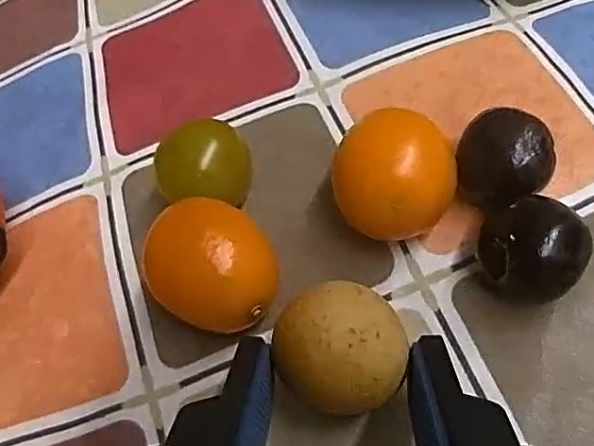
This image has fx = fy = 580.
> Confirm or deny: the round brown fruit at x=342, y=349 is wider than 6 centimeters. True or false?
False.
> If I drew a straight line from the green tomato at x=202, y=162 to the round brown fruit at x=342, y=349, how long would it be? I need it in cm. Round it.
7 centimeters.
